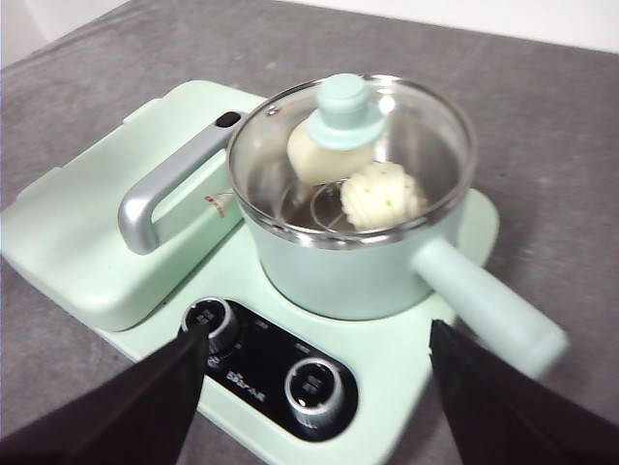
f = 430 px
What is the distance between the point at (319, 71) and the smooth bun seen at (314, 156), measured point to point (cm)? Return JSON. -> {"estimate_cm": 35.3}
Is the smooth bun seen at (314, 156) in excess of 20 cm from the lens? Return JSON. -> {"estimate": true}
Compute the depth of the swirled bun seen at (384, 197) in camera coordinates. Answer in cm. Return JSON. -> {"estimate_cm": 28.3}
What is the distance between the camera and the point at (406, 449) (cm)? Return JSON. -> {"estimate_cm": 29.2}
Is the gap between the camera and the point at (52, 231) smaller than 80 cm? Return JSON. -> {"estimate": true}
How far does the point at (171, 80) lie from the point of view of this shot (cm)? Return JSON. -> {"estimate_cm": 65.5}
